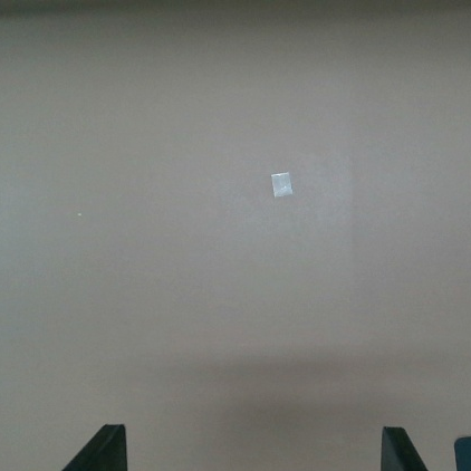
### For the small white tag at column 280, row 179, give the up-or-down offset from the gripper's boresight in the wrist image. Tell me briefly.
Move 150 millimetres up.

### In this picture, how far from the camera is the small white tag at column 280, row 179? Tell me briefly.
Close to 573 millimetres.

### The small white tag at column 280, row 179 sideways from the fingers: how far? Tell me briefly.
That's 7 millimetres right.

